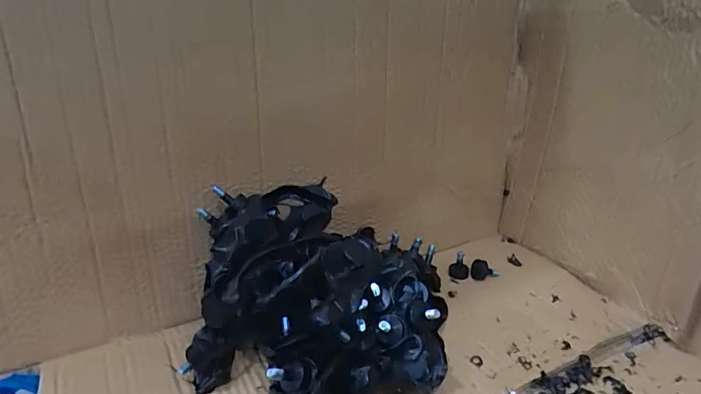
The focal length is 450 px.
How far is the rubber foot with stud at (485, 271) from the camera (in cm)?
55.8
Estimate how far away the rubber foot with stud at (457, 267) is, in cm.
56.1
